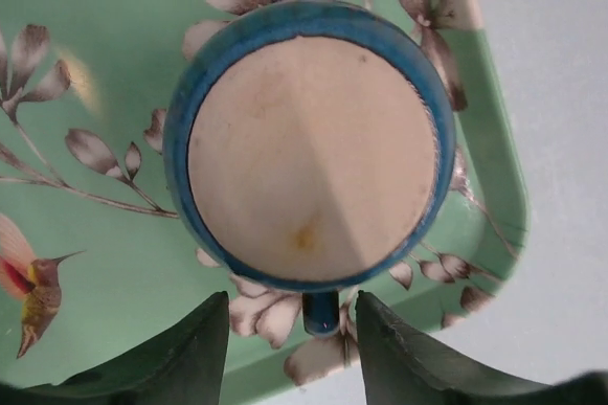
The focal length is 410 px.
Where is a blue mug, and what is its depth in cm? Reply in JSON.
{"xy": [276, 23], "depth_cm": 9.4}
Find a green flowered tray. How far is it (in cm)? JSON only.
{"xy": [67, 83], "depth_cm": 15.2}
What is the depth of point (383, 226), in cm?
10.9
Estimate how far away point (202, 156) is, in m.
0.101
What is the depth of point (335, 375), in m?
0.208
